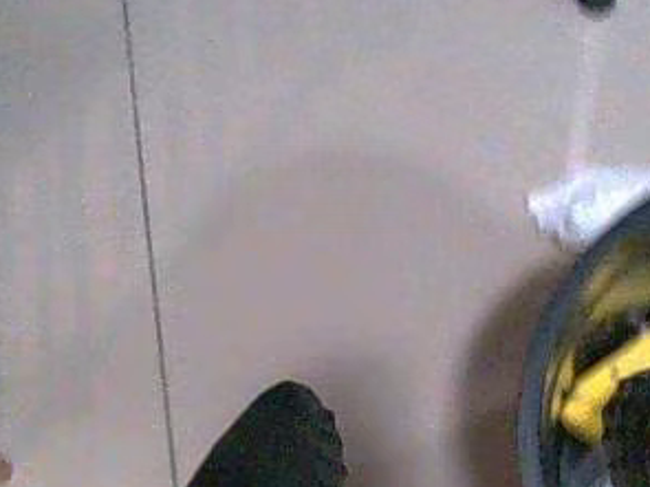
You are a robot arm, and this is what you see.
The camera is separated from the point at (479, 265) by 0.646m.
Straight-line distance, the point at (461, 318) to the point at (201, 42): 0.312m.
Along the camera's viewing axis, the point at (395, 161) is 0.683m out.
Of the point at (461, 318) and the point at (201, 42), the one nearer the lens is the point at (461, 318).
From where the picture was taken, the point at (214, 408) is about 0.658m away.
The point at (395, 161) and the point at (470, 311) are 0.130m apart.
